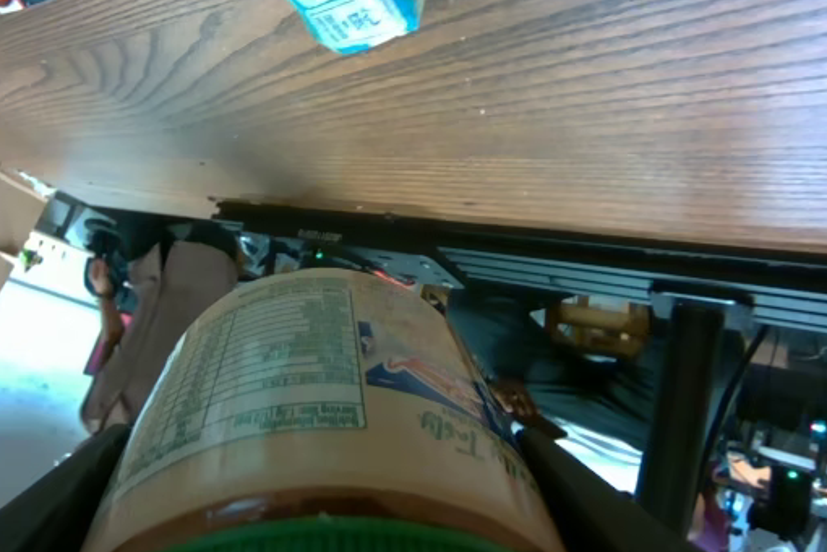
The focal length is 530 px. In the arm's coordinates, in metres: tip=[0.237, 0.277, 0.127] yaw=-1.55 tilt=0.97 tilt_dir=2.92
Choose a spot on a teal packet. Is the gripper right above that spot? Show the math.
Teal packet: pixel (359, 7)
Going straight down, the gripper lands at: (389, 299)
Offset right in the picture ~ -0.025 m
Offset up in the picture ~ 0.010 m
Picture right, in the arm's axes = (cos(yaw), sin(yaw)) = (cos(-1.55), sin(-1.55)) = (0.021, -1.000)
Picture up, in the arm's axes = (-sin(yaw), cos(yaw)) = (1.000, 0.021)
Move = offset right * picture right + offset up * picture up = -0.025 * (0.021, -1.000) + 0.010 * (1.000, 0.021) = (0.009, 0.025) m
Goal = tip + move = (0.237, 0.277) + (0.009, 0.025) = (0.246, 0.302) m
Distance to move = sqrt(0.009**2 + 0.025**2) = 0.027 m
Lined up (within 0.02 m)? 0.027 >= 0.02, so no
